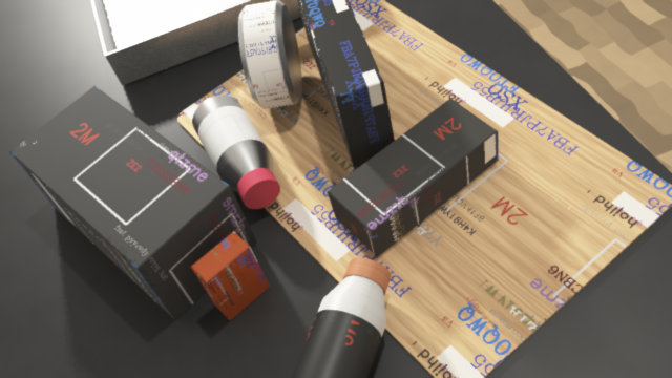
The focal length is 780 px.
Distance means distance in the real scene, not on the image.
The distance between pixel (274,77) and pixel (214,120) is 58 mm.
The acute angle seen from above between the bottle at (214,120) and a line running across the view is 63 deg.
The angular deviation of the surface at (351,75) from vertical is 90 deg.
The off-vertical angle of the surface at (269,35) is 64 deg.
